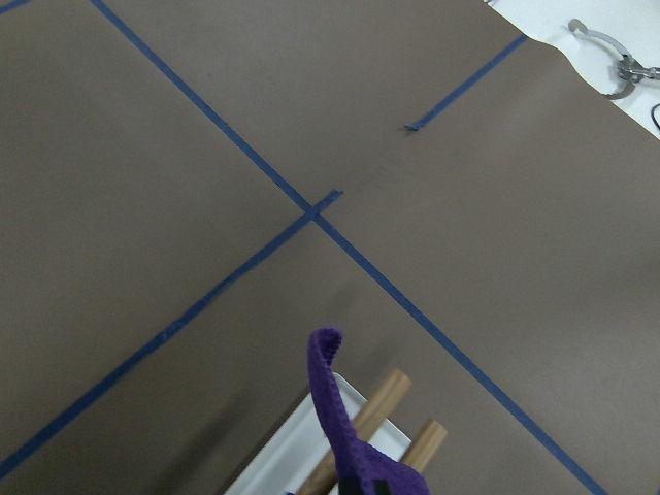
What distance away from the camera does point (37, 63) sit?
0.528 meters

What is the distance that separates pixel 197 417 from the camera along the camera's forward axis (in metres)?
0.390

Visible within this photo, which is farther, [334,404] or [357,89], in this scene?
[357,89]

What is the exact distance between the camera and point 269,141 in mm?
514

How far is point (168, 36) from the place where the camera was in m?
0.563

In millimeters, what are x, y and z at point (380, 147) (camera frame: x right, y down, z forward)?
(54, -112, 526)

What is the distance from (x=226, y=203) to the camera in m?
0.477

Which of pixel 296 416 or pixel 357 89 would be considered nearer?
pixel 296 416

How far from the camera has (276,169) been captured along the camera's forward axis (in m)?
0.500

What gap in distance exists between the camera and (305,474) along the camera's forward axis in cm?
38.0

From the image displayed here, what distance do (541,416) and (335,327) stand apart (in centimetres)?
19.5

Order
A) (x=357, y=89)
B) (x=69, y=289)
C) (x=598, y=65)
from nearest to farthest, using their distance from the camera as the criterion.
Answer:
(x=69, y=289), (x=357, y=89), (x=598, y=65)

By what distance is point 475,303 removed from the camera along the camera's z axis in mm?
458

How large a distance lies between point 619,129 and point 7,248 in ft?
2.202

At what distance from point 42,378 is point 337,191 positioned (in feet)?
1.025

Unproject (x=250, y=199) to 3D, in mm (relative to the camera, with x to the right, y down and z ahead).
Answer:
(-81, -51, 481)

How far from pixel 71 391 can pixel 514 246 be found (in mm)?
426

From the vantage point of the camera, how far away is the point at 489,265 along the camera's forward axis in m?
0.478

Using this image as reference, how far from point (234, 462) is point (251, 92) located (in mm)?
382

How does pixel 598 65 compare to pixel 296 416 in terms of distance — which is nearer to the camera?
pixel 296 416

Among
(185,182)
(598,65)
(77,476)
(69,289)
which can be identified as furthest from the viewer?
(598,65)

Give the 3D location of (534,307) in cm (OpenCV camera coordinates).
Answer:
(19.7, 5.5, 46.2)

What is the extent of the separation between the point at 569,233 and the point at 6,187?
22.30 inches
